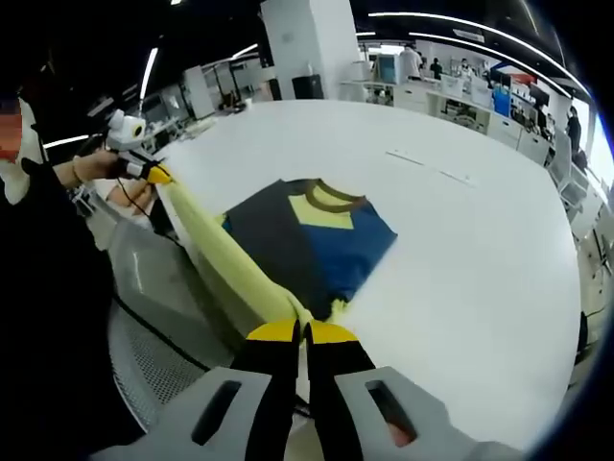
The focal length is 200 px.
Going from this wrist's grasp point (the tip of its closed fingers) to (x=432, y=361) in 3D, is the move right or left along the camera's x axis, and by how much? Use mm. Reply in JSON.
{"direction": "right", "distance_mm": 151}

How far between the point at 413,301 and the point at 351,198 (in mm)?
239

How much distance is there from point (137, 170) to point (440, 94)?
2.53 meters

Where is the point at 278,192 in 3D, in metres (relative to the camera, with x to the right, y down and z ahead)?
(-0.056, -0.090, 0.461)

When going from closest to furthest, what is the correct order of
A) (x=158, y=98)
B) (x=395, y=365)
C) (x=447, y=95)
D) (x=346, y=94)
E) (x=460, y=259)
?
1. (x=395, y=365)
2. (x=460, y=259)
3. (x=447, y=95)
4. (x=346, y=94)
5. (x=158, y=98)

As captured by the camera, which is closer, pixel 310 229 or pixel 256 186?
pixel 310 229

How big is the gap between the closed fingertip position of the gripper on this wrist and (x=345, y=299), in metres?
0.14

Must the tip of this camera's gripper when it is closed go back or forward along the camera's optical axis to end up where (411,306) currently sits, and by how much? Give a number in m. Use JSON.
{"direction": "forward", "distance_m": 0.112}

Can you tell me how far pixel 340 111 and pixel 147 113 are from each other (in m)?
6.54

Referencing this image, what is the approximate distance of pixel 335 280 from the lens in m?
0.27

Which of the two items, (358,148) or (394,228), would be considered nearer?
(394,228)

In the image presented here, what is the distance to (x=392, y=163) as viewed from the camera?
492 millimetres

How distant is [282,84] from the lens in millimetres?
2787

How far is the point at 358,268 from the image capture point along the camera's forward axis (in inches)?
11.21

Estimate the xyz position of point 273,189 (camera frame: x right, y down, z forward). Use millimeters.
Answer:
(-69, -99, 471)

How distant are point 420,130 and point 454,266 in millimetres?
648

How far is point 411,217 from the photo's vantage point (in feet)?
1.16

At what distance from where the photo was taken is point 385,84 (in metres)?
1.78

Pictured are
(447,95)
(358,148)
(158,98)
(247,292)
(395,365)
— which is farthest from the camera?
(158,98)

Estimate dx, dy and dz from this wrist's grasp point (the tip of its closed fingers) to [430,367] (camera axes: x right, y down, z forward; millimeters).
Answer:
(147, 113, 46)

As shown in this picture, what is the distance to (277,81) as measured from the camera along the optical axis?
2.82 m

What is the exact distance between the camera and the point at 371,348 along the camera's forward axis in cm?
21.4

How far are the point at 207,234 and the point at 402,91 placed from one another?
98.21 inches

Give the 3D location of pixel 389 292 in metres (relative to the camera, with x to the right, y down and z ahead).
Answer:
(0.124, 0.087, 0.263)

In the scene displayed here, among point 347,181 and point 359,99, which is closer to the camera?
point 347,181

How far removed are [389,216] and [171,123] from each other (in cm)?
590.1

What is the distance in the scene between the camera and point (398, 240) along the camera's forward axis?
1.054ft
